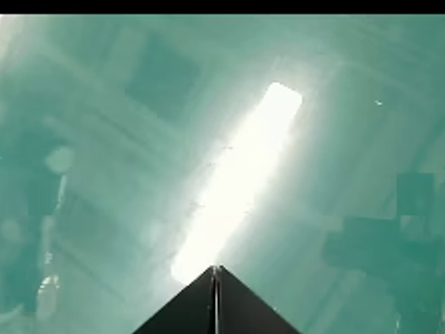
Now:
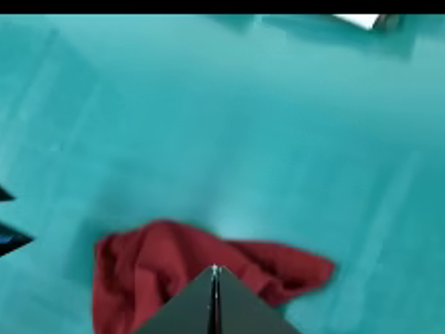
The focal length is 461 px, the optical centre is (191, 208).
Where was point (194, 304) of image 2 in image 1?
on the gripper
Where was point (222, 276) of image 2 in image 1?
on the gripper
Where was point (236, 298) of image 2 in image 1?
on the gripper
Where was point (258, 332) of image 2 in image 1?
on the gripper
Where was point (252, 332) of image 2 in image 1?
on the gripper
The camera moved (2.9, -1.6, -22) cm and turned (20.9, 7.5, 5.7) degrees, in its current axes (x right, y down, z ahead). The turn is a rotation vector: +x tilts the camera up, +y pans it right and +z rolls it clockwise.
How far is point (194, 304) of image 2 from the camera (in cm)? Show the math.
Match in image 1: it moves with the camera, so can't triangulate
Estimated depth ≈ 13.1 cm
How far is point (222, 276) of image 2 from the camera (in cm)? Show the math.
Match in image 1: it moves with the camera, so can't triangulate
Estimated depth ≈ 15.7 cm
